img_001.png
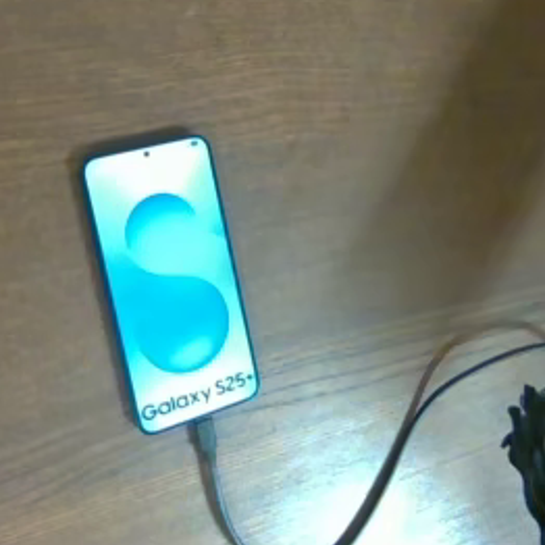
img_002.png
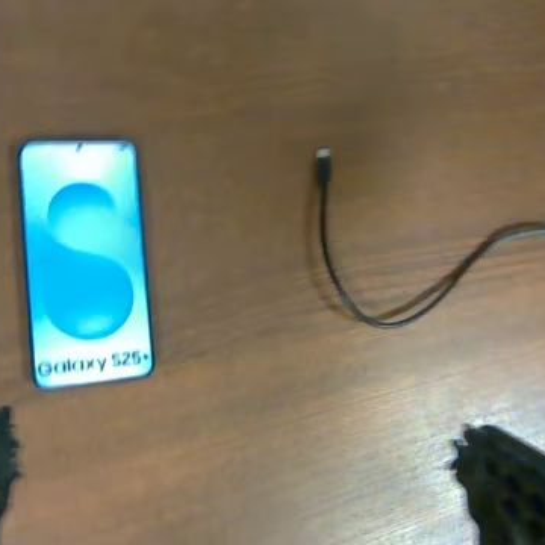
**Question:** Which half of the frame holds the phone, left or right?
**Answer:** Left.

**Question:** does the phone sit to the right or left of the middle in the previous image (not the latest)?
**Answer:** Left.

